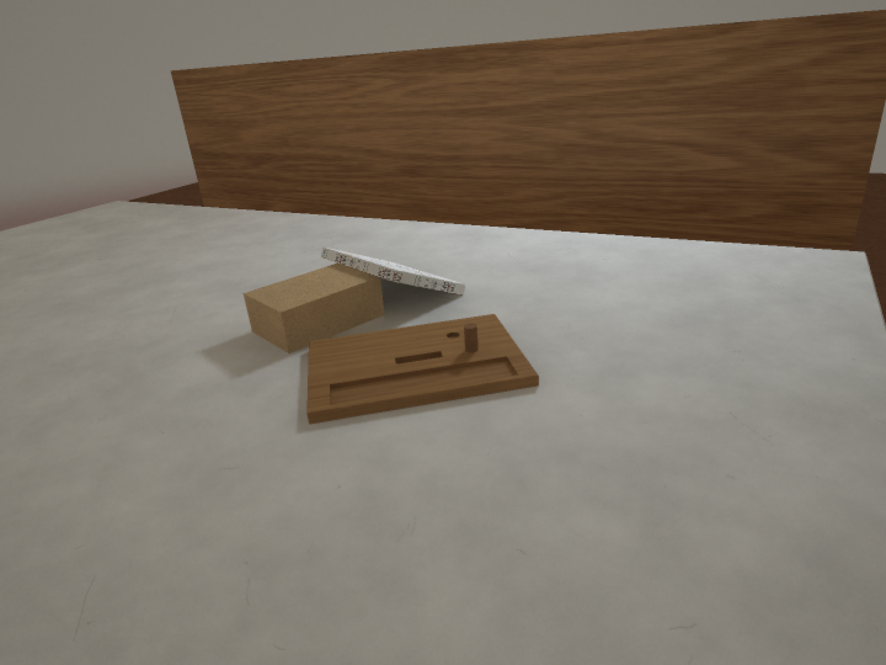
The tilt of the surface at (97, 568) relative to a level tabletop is 0 degrees.
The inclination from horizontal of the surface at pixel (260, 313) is 90 degrees.
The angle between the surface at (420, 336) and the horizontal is 0 degrees.
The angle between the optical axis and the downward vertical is 65 degrees.
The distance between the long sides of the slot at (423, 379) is 3 cm.
